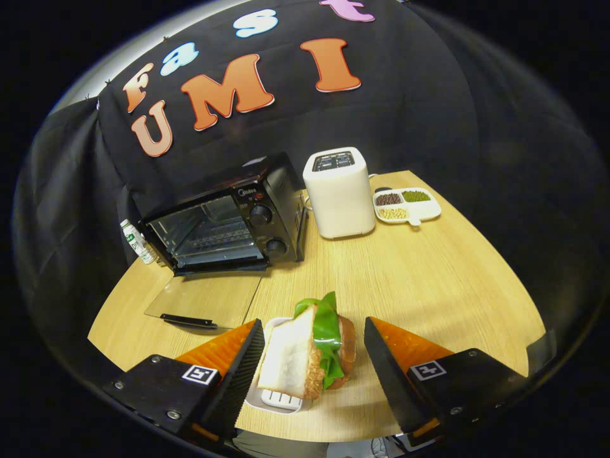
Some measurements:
Euclidean distance the spot at pixel [252, 346] to the worktop at pixel [438, 280]: 26.1 centimetres.
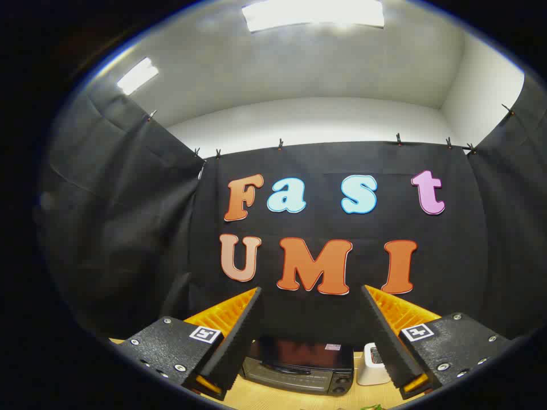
Euclidean distance the spot at pixel [362, 183] to the spot at pixel [391, 294]: 62.6 centimetres.
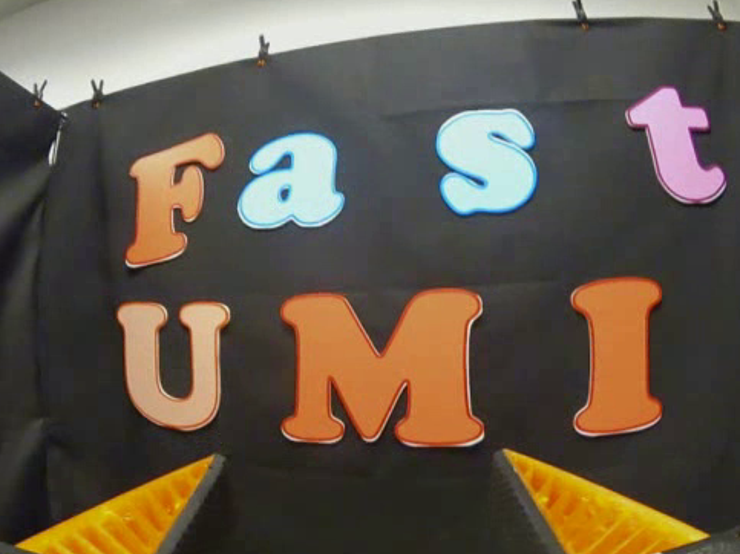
Euclidean distance the spot at pixel [628, 478] to the spot at pixel [219, 136]: 109.8 centimetres.
